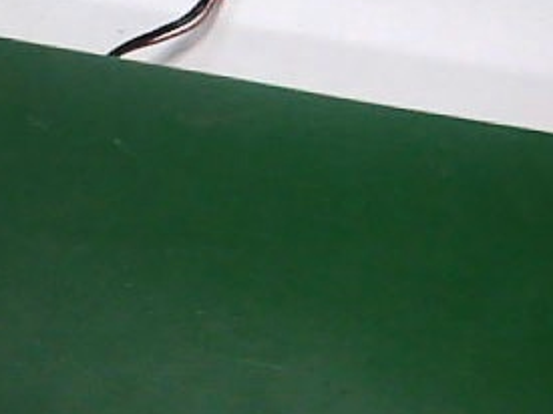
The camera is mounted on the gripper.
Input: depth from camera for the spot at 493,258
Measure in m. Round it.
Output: 0.30 meters.
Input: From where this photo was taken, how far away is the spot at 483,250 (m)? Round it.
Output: 0.30 meters.
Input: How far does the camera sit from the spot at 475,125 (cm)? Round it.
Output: 32 centimeters.
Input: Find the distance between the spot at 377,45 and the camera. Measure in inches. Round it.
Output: 17 inches.
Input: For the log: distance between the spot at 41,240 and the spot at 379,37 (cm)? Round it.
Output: 18 centimeters.
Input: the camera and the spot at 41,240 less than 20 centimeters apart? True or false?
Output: False.
